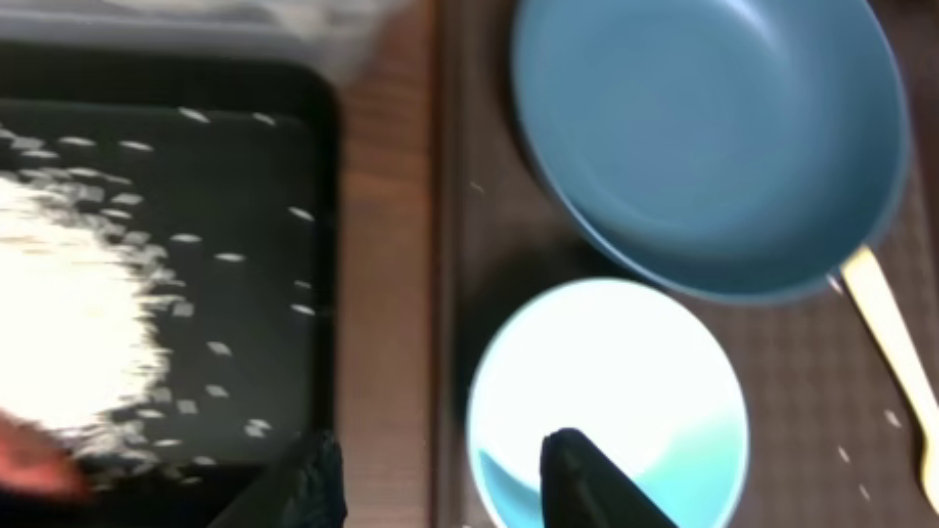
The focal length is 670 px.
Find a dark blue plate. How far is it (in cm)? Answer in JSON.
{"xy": [710, 91], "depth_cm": 36.1}
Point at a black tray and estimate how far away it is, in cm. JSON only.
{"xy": [238, 168], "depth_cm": 30.4}
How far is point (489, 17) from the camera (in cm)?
34.5
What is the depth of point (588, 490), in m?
0.07
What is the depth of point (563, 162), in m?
0.33
